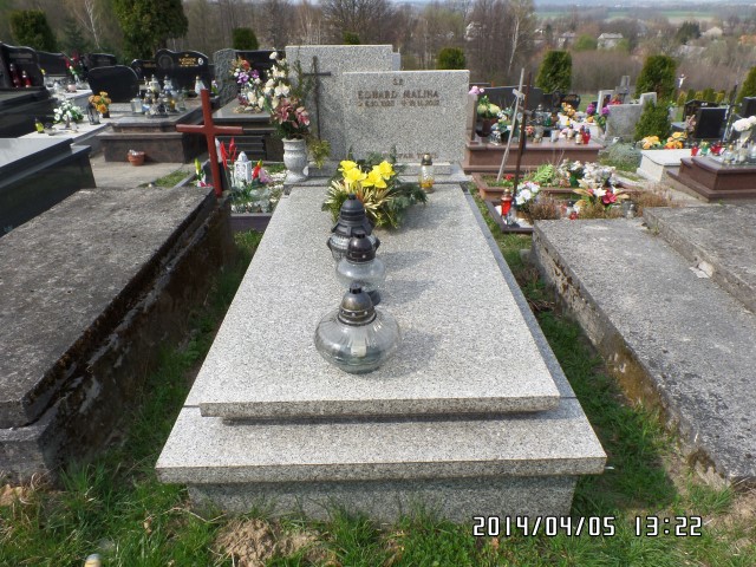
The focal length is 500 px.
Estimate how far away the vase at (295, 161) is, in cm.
291.1
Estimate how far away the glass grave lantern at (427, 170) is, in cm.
266.2
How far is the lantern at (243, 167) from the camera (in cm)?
373.1
